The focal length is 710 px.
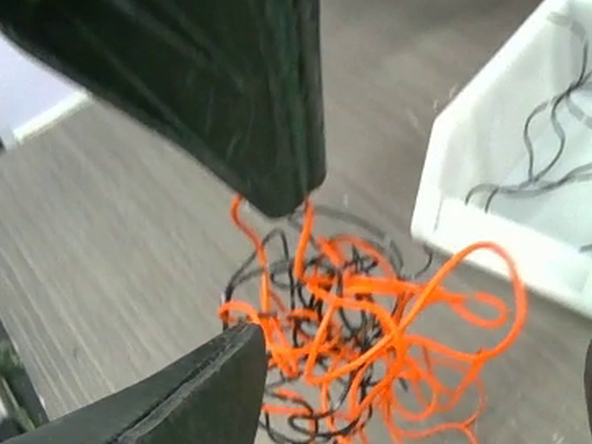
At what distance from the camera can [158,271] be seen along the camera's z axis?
48.3cm

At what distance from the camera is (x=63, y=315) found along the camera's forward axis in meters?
0.48

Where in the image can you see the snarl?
(363, 331)

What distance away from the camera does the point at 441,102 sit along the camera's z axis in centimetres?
50.0

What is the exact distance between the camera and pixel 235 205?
49.7 cm

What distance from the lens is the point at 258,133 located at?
0.554 ft

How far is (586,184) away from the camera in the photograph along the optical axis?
1.328ft

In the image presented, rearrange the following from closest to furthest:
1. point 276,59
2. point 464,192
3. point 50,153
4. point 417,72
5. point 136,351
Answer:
1. point 276,59
2. point 464,192
3. point 136,351
4. point 417,72
5. point 50,153

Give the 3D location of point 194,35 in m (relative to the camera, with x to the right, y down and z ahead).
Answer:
(-0.020, -0.039, 0.158)

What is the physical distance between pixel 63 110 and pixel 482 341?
431 mm

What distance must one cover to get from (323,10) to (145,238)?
260mm

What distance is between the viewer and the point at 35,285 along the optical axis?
0.51 m

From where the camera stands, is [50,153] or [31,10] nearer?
[31,10]

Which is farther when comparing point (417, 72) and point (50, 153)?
point (50, 153)

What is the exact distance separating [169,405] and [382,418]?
0.27 metres

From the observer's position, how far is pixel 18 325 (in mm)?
492

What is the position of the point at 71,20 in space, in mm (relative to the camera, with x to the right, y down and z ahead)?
(-46, -43, 164)

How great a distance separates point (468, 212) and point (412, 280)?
2.43 inches
